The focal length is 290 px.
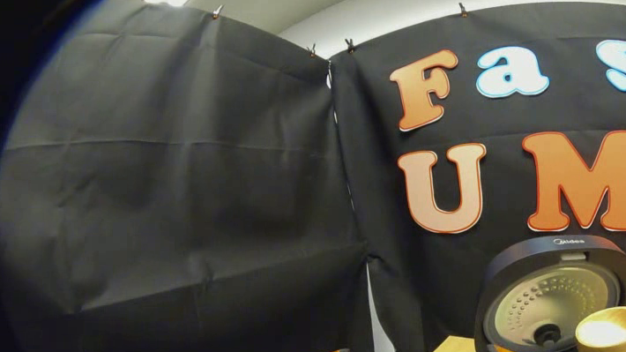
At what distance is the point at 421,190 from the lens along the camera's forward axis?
905mm

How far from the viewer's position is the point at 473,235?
738mm

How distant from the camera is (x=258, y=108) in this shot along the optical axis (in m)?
0.93

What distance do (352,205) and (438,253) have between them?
0.43m

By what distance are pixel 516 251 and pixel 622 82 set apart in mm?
764

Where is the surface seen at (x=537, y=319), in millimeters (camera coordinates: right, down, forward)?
(290, 213, 238)

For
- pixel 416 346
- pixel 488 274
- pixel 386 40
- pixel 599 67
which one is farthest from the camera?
pixel 386 40

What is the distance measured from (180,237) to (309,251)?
17.57 inches

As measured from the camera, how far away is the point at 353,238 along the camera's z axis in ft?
3.60

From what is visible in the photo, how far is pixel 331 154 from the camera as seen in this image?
1.16m

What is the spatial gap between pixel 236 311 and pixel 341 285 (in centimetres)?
46.5

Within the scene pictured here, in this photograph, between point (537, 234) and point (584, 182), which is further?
point (537, 234)

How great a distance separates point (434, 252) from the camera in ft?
2.84

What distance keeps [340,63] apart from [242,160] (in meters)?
0.79

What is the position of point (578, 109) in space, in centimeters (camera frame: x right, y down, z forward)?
(68.8, -27.1, 50.9)

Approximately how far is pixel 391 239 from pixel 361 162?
37.1cm

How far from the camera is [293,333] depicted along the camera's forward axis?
0.77 m

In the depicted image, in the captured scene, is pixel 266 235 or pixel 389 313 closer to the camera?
pixel 266 235

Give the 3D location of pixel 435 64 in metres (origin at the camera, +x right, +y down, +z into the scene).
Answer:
(0.404, -0.495, 0.918)

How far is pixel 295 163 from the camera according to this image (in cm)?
99.0

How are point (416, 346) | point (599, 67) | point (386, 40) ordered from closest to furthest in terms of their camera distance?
1. point (599, 67)
2. point (416, 346)
3. point (386, 40)

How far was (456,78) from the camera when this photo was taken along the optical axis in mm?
848
